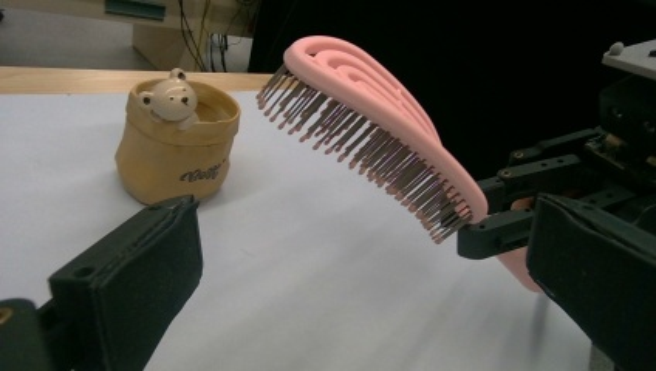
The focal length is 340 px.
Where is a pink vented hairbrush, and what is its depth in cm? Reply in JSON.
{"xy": [331, 96], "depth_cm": 11.7}
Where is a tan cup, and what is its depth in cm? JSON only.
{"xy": [172, 159], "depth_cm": 23.7}
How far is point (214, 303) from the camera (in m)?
0.217
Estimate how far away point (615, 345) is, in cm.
6.7
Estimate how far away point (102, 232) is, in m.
0.226
